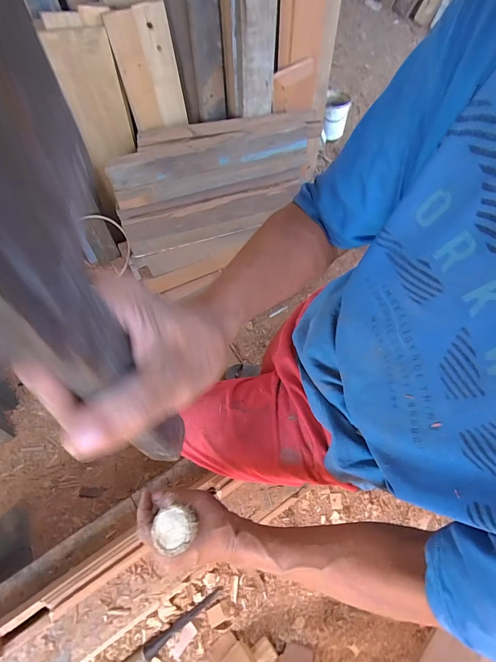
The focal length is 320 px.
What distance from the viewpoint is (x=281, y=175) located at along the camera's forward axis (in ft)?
3.823

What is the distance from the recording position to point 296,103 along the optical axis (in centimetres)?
138.3

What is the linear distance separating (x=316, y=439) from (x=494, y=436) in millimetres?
246

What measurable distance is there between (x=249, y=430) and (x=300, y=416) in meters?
0.081

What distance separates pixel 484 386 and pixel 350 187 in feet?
0.641

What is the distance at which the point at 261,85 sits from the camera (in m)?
1.212

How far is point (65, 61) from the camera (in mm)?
967

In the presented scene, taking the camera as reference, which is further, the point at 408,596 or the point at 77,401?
the point at 408,596

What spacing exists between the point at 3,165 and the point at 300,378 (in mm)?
1462

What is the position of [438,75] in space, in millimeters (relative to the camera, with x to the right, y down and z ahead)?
(121, -163, 208)

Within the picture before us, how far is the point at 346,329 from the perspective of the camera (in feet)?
1.352

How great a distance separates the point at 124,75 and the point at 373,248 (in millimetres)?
1234

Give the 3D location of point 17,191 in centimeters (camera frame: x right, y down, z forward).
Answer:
(-93.4, -56.5, 130.5)

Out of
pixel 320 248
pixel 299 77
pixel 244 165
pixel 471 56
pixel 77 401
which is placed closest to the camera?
pixel 77 401

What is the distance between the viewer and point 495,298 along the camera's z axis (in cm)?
21.8

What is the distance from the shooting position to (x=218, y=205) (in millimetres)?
1148

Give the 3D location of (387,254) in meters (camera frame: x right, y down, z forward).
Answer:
(0.127, -0.069, 0.296)

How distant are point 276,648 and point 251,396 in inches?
26.71

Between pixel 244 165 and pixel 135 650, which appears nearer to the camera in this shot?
pixel 135 650

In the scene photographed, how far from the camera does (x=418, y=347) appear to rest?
0.985 feet

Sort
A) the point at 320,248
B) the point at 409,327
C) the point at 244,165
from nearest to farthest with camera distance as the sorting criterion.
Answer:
the point at 409,327 < the point at 320,248 < the point at 244,165

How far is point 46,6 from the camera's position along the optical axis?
0.875 meters

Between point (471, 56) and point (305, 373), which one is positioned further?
point (305, 373)
